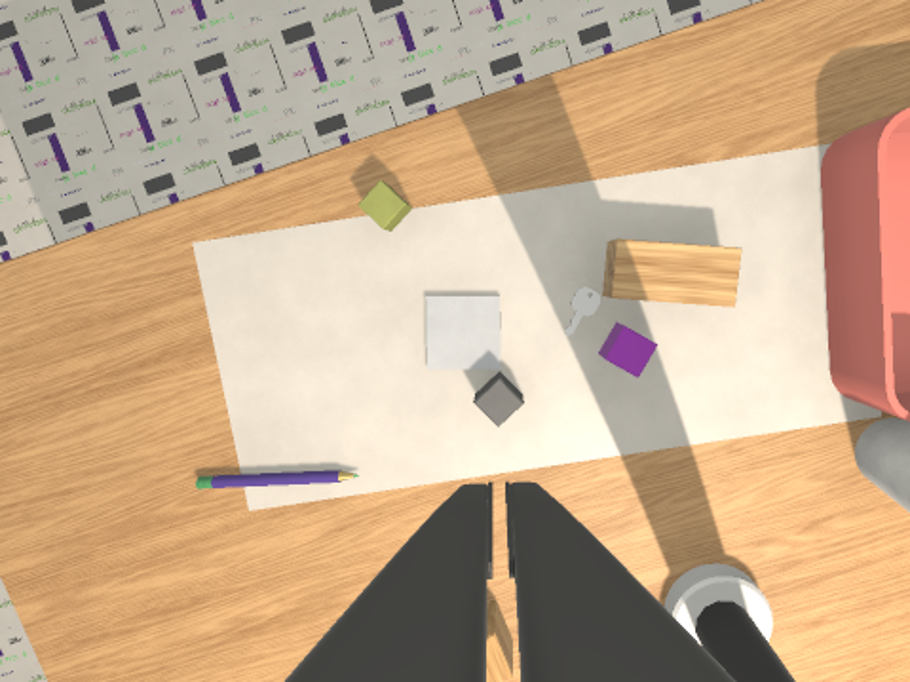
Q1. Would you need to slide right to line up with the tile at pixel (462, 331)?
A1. nope

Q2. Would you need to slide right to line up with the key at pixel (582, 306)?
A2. yep

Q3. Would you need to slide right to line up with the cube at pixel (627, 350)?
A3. yep

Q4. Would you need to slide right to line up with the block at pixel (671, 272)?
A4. yep

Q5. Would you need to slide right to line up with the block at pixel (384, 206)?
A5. nope

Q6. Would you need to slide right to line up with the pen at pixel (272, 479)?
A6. nope

